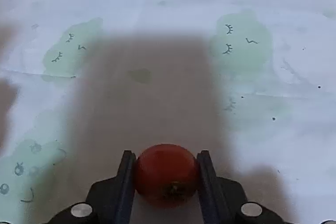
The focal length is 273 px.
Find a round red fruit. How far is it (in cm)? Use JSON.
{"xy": [166, 175], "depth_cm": 10.4}
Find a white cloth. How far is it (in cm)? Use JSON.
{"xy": [166, 0], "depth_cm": 22.4}
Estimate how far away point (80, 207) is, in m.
0.078
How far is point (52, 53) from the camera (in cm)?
19.5
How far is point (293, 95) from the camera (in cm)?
14.9
